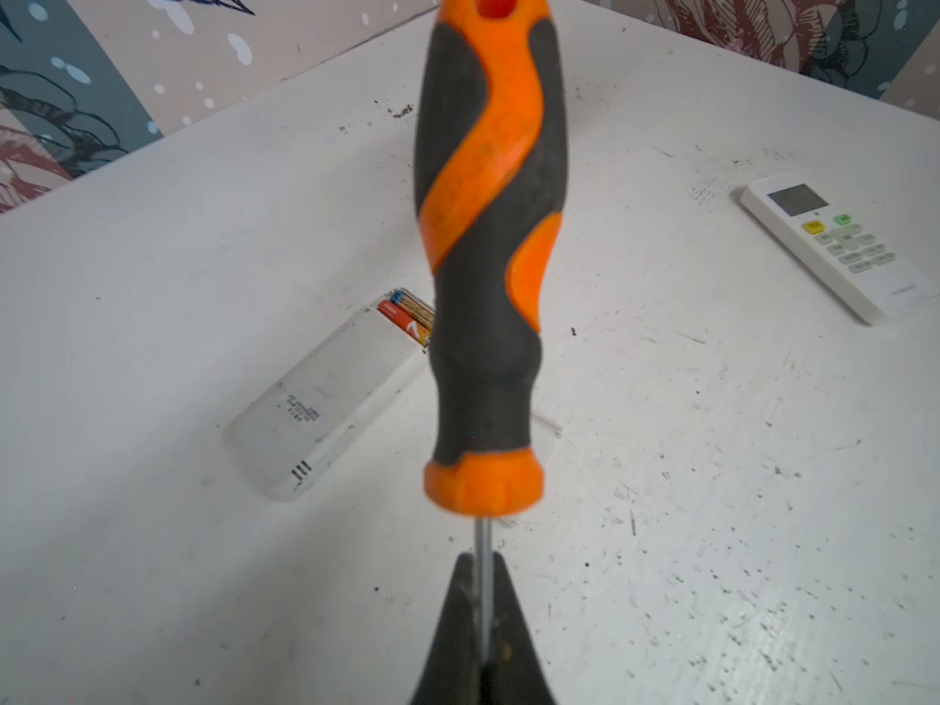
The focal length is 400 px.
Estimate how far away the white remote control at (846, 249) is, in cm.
26.7
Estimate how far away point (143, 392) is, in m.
0.240
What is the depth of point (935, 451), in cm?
21.8
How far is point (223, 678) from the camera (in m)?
0.170
